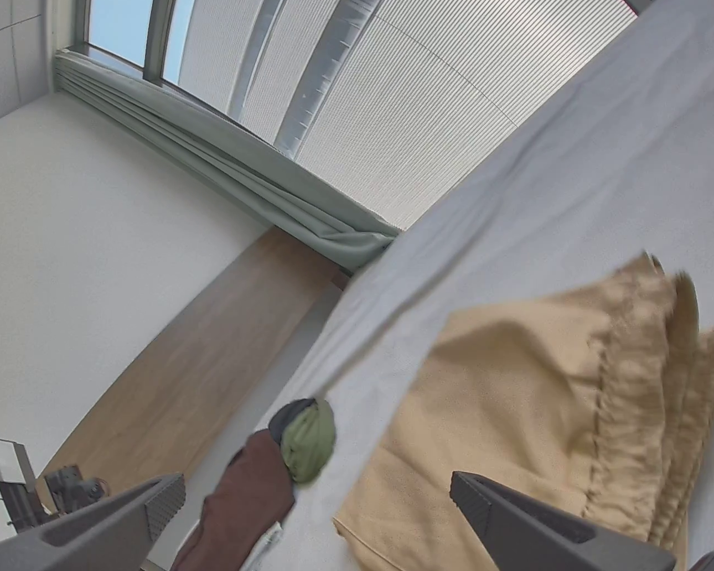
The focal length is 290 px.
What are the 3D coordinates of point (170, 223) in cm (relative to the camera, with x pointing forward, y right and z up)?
(114.2, -82.9, 31.0)

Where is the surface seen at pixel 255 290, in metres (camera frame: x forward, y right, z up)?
(1.144, -0.418, -0.015)

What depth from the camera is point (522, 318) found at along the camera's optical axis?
175mm

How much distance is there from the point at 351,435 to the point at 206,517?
332mm

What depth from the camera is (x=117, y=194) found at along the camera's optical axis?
1.082m

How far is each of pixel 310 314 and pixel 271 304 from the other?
175 millimetres

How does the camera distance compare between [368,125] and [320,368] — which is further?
[368,125]

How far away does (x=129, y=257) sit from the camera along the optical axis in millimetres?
967

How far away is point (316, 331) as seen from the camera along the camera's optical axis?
1.186 metres

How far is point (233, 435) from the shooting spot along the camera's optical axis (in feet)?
2.658

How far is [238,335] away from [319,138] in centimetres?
87.1

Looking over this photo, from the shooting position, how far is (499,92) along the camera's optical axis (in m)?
0.846

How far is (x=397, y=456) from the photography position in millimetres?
190

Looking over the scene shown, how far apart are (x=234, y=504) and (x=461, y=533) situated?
0.404m

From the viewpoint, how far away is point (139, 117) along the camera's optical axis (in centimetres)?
116.6

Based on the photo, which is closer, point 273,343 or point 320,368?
point 320,368

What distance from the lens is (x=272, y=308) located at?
44.84 inches

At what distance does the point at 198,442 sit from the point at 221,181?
112.8cm

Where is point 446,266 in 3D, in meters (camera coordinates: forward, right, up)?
(0.483, 0.151, 0.034)

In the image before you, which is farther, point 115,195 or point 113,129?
point 113,129

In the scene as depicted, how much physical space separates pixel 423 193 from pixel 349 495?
1.126m

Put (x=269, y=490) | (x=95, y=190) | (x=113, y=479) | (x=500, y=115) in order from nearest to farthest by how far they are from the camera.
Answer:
(x=269, y=490), (x=113, y=479), (x=500, y=115), (x=95, y=190)

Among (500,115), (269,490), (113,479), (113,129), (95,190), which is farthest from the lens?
(113,129)
